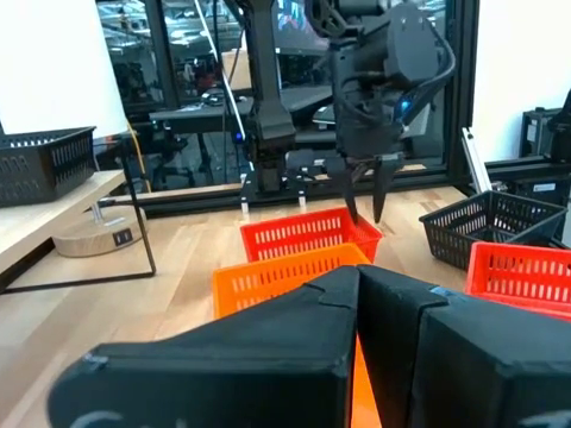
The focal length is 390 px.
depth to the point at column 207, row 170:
345 cm
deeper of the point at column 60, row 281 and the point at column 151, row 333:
the point at column 60, row 281
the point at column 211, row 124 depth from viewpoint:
106 cm
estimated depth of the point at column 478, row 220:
52 cm
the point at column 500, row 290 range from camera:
38 cm
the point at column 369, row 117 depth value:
43 cm
